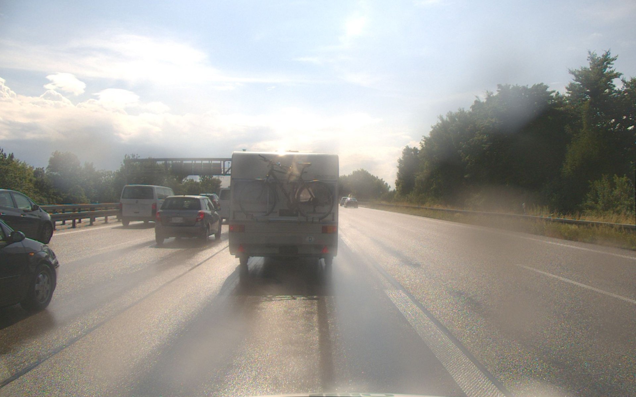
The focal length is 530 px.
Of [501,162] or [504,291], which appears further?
[501,162]

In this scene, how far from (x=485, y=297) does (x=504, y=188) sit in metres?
34.2

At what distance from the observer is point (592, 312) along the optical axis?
23.6 ft

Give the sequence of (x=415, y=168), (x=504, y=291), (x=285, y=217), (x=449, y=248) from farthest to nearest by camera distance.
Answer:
1. (x=415, y=168)
2. (x=449, y=248)
3. (x=285, y=217)
4. (x=504, y=291)

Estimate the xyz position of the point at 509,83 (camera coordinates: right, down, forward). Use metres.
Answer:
(12.91, -7.38, 37.06)

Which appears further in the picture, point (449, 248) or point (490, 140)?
point (490, 140)

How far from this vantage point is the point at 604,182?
25643mm

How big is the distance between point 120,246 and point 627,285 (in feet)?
42.4

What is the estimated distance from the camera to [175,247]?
52.0 ft

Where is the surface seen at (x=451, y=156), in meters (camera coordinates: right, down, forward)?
(12.53, -3.62, 52.32)

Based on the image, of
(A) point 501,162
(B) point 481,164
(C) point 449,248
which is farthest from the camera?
(B) point 481,164

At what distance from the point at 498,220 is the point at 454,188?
22.7 m

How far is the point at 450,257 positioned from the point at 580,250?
5.12 meters

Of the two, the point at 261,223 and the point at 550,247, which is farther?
the point at 550,247

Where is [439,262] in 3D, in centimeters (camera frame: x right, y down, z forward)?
(274, 151, 1265)

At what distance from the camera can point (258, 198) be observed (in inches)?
398

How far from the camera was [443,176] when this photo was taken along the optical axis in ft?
187

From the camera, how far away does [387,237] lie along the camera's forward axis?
67.3ft

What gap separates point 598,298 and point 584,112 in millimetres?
24447

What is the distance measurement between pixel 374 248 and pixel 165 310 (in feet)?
31.1

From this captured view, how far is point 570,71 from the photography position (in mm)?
31831

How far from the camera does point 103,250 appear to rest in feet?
48.1

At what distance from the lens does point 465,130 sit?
44.5 m
